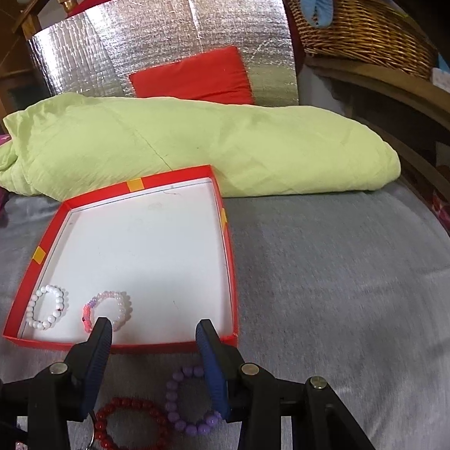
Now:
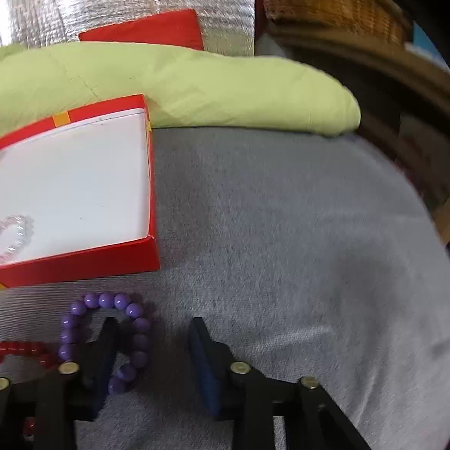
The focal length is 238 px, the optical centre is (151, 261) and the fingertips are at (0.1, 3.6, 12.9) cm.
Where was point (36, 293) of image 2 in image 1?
[137, 359]
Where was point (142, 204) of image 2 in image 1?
[223, 295]
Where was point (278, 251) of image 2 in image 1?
[320, 330]
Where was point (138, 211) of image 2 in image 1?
[219, 299]
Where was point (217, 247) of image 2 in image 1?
[277, 329]
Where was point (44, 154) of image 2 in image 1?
[125, 222]
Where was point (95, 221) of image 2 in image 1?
[185, 306]
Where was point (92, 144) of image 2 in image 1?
[170, 219]
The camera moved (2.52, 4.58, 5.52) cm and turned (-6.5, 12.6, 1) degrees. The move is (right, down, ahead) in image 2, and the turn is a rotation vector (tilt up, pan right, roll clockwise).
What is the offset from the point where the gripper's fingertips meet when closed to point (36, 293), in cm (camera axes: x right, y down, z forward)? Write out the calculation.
In image 1: (137, 359)
Lens distortion: too large to triangulate
Estimated depth ~ 14.9 cm
Right of the camera ~ -7.9 cm
Down from the camera ~ 2.2 cm
Offset = (right, down, depth) - fingertips = (-7.9, 2.2, 14.9) - (0.1, 3.6, 12.9) = (-8.0, -1.4, 2.0) cm
Between the fingers? no
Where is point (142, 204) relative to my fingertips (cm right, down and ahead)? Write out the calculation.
In image 1: (223, 295)
Lens distortion: small
Corrected for the turn = (223, 295) rotated by (6.5, -12.6, -1) degrees = (168, 266)
Disparity in y = 266 - 204 = 62 px
Pixels from centre = 266 - 261 = 5 px
Depth = (focal length * move down - pixels from centre * move ahead) / disparity = (238 * 4.58 - 5 * 5.52) / 62 = (1090.04 - 27.6) / 62 = 1062.44 / 62 = 17.1 cm
Right of the camera = (x - centre x) * depth / focal length = (142 - 151) * 17.1 / 238 = -0.6 cm
Down from the camera = (y - centre y) * depth / focal length = (204 - 261) * 17.1 / 238 = -4.1 cm
Offset = (right, down, depth) - fingertips = (-0.6, -4.1, 17.1) - (0.1, 3.6, 12.9) = (-0.7, -7.7, 4.2) cm
Between the fingers? no
